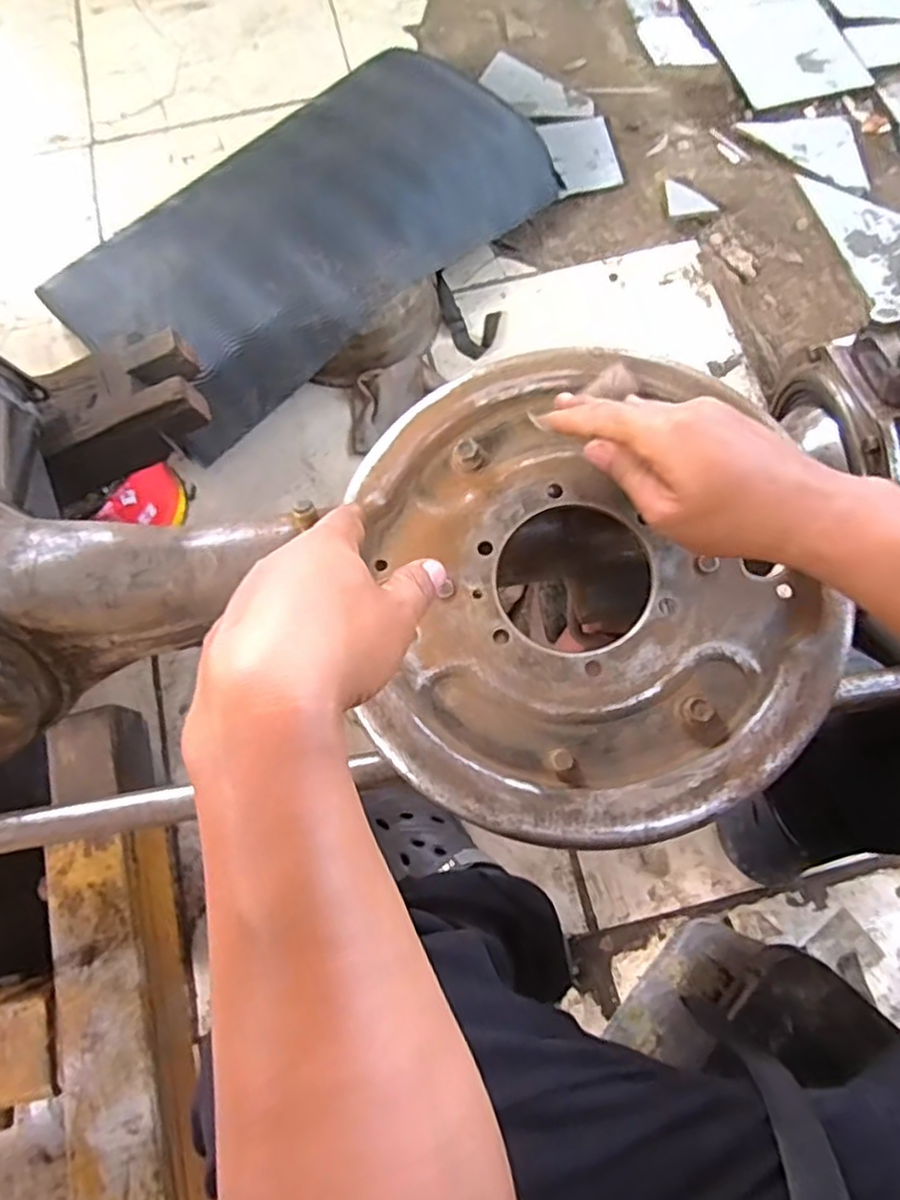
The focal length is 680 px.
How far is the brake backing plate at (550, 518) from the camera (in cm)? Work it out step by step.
Edge pixels: (359, 708), (834, 705)
Real size ~ 28.2 cm
Size in pixels = sqrt((834 - 359)**2 + (708 - 705)**2) = 475 px
Distance from the camera = focal length * real size / size in pixels = 680 * 28.2 / 475 = 40.4 cm
